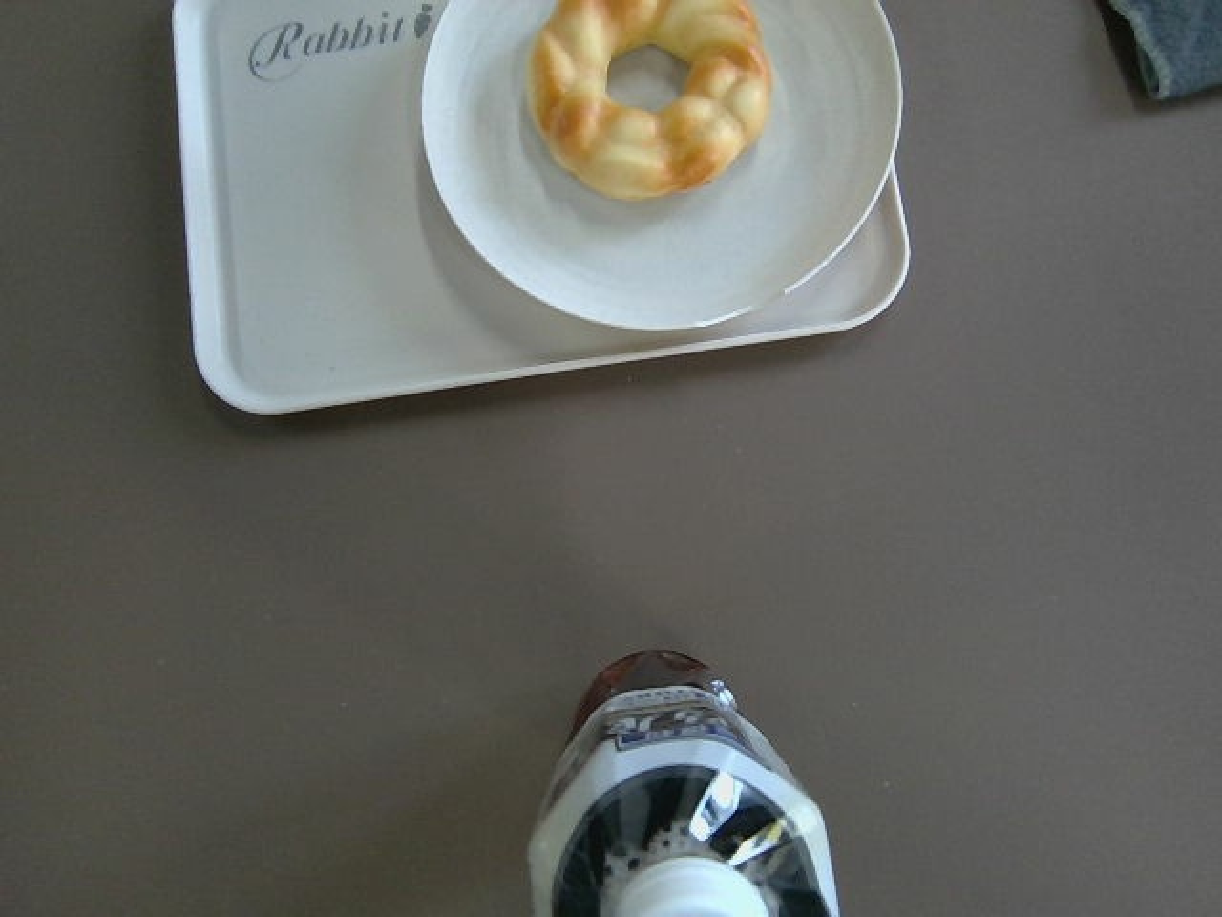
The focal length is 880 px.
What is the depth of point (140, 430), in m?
0.387
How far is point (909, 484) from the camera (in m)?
0.369
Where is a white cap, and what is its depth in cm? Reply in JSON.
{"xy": [684, 887], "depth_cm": 17.6}
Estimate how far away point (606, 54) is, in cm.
37.7
